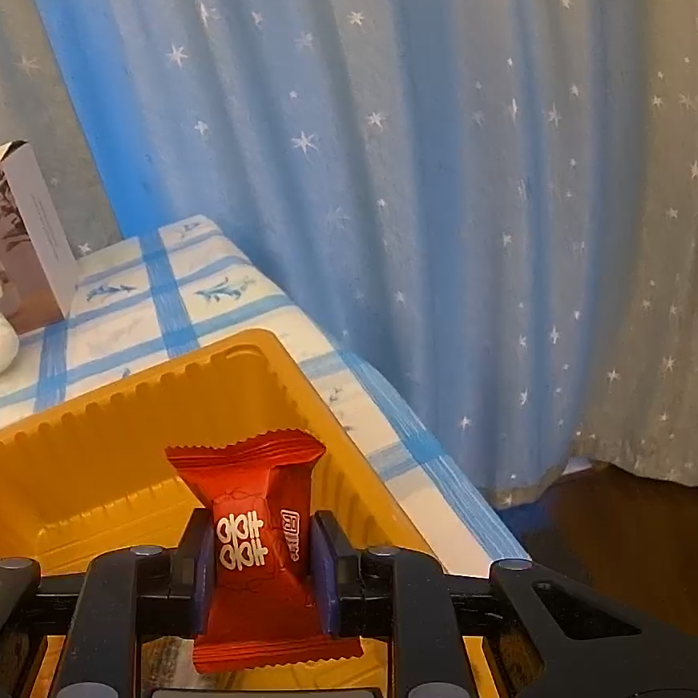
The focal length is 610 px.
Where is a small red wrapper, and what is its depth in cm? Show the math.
Location: (256, 483)
Edge pixels: (249, 438), (278, 664)
Span in pixels = sqrt((278 - 249)^2 + (664 - 438)^2) = 228 px
True span: about 5.4 cm
Distance = focal length * true span / span in pixels = 610 * 5.4 / 228 = 14.4 cm
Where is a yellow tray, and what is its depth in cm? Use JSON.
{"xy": [78, 479], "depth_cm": 35.5}
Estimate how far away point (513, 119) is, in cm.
71.2
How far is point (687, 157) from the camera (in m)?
0.72
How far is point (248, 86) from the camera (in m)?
0.67
